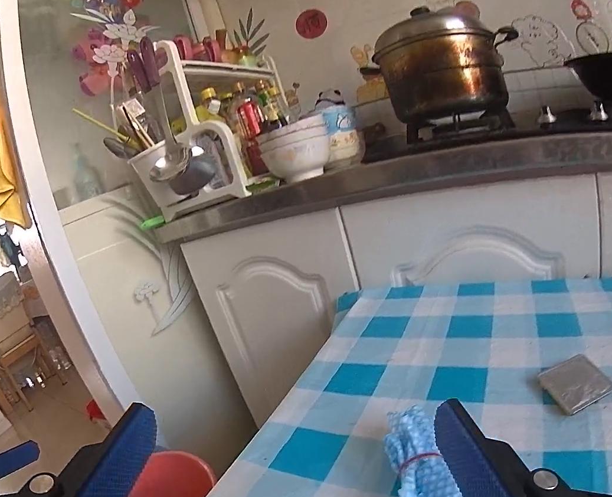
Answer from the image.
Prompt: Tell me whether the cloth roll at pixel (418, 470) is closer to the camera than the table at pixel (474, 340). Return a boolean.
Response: True

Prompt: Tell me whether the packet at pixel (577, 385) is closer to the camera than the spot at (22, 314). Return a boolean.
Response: True

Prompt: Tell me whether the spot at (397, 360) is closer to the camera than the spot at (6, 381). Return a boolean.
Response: True

